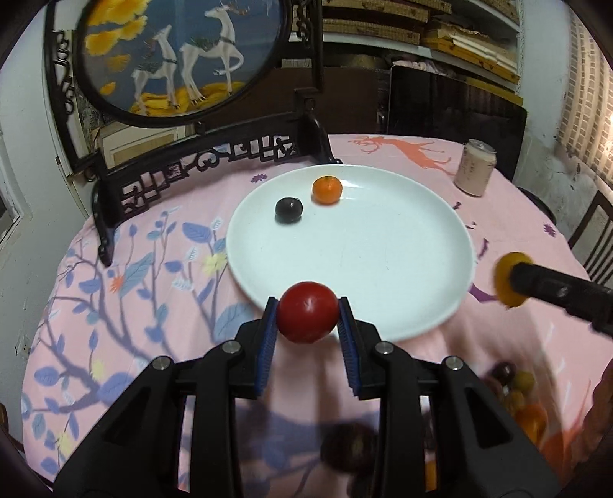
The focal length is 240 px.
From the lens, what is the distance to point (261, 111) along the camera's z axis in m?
0.914

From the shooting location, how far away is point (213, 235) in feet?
0.865

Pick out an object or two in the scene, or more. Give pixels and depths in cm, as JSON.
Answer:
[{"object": "black carved stand", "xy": [172, 61], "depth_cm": 19.3}, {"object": "small orange mandarin", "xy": [326, 190], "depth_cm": 28.3}, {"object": "white plate", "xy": [383, 261], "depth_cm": 22.9}, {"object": "drink can", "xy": [474, 167], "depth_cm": 30.3}, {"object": "dark cherry", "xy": [288, 210], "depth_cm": 25.7}, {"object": "red tomato", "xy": [307, 311], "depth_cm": 10.3}]

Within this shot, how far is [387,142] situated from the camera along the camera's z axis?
1.552 ft

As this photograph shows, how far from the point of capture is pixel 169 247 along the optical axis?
9.67 inches

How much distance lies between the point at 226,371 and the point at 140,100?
316 mm

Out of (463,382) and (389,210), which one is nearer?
(463,382)

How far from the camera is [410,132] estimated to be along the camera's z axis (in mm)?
963

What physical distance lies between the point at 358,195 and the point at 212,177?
0.763 feet

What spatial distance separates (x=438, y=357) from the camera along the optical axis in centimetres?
15.6

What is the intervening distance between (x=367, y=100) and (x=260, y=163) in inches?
31.70

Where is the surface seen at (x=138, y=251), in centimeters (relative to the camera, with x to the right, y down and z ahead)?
(-21.5, 1.1, 24.6)

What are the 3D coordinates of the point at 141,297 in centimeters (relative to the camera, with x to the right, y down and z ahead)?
(-17.4, 5.8, 19.9)

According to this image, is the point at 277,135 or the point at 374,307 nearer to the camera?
the point at 374,307

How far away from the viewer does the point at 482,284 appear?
0.206 meters

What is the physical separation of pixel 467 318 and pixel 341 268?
0.451 feet

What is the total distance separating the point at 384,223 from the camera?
27.0 centimetres

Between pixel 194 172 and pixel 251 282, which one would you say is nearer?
pixel 251 282
